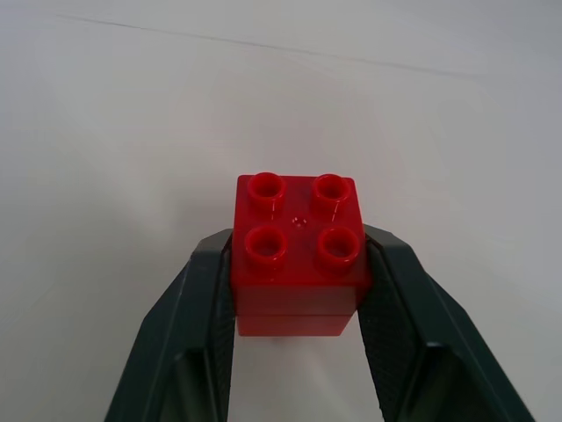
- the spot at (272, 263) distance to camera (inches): 3
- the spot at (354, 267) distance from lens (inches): 3
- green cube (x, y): not in view
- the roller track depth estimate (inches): not in the image
